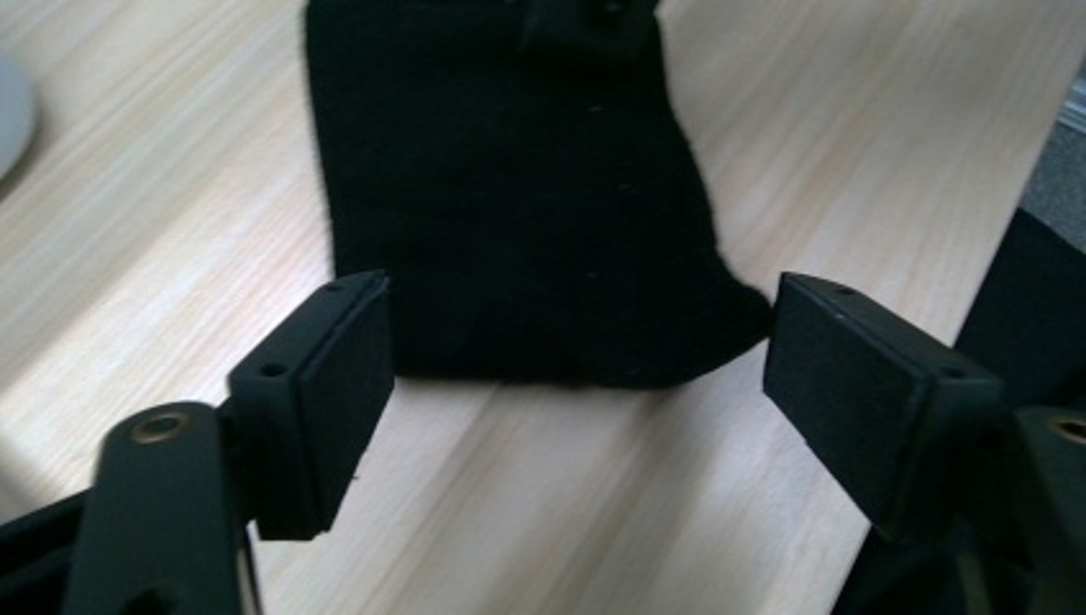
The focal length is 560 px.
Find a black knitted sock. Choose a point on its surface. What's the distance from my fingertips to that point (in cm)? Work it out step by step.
Where the fingertips would meet: at (592, 317), depth ≈ 11.2 cm
Black knitted sock: at (513, 183), depth ≈ 13.1 cm
Forward = object depth - fingertip depth = 13.1 - 11.2 = 1.9 cm
Right of the fingertips ≈ -1.7 cm
Down from the fingertips ≈ -3.1 cm
Total distance = √(forward² + right² + down²) = √(1.9² + (-1.7)² + (-3.1)²) = 4.0 cm
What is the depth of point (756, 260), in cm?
14.0
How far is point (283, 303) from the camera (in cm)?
13.8
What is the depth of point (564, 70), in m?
0.127
